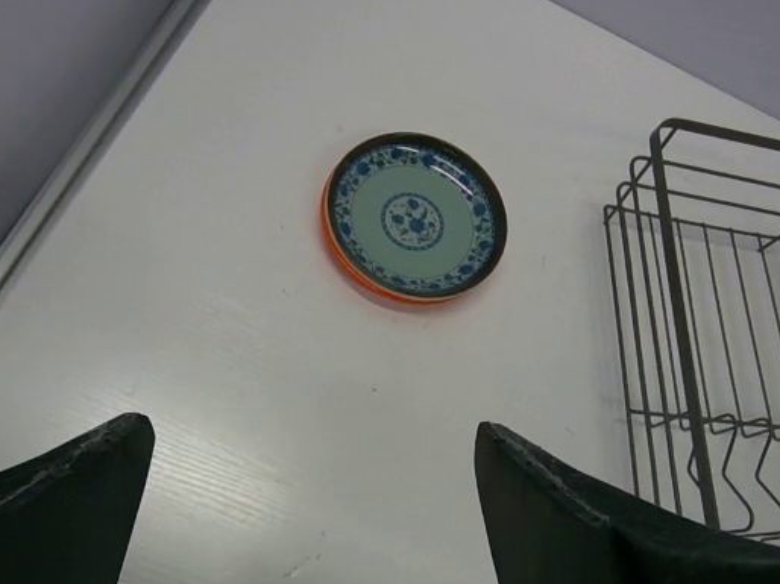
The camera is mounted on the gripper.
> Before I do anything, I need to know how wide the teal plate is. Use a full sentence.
The physical width of the teal plate comes out to 150 mm.
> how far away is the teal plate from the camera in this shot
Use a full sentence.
The camera sees the teal plate at a depth of 493 mm.
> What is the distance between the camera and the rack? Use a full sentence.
The picture puts the rack at a depth of 581 mm.
